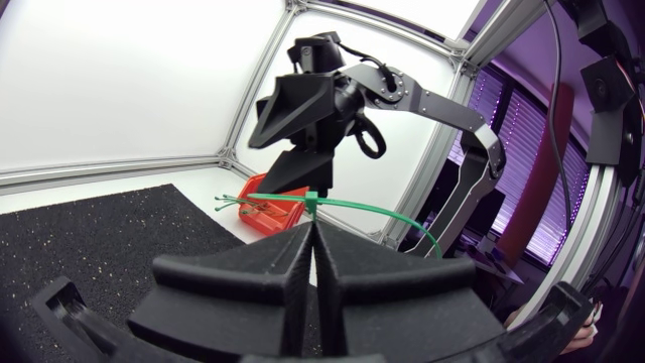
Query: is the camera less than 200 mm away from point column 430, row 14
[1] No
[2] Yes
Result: [1]
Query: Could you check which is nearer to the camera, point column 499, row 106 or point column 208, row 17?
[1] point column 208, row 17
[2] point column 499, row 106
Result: [1]
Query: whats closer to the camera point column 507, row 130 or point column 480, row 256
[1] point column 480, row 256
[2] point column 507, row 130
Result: [1]
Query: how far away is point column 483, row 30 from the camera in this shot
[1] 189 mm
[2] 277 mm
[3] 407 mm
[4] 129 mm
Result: [3]
